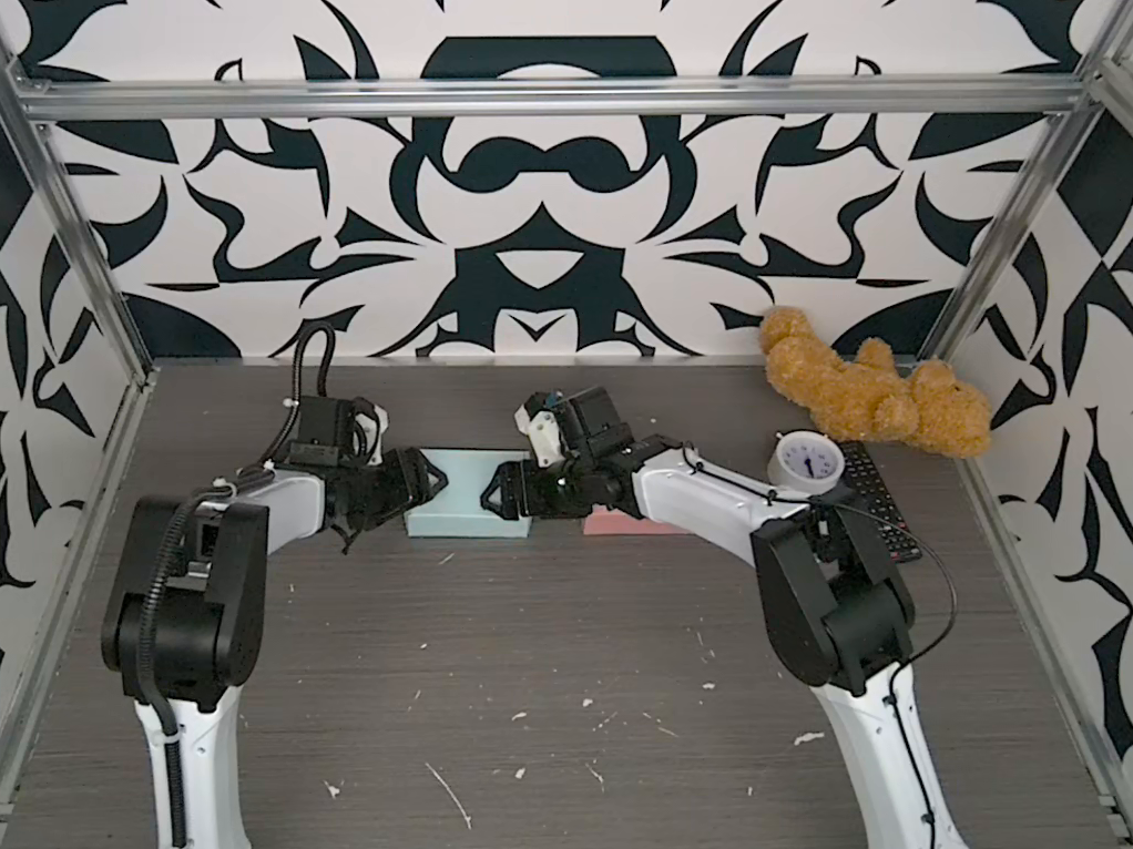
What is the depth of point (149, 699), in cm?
57.7
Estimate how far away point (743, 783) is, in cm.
86.3
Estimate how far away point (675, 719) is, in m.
0.906
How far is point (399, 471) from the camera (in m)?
0.948
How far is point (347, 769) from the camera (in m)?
0.870
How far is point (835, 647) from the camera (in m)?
0.606
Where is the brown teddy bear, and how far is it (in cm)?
(866, 396), 108.8 cm
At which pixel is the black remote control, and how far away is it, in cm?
(894, 541), 103.6 cm
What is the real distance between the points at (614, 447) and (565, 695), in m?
0.278
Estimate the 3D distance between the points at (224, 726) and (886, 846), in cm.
51.9
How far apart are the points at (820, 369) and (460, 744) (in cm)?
63.2
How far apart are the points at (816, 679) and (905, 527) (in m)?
0.517
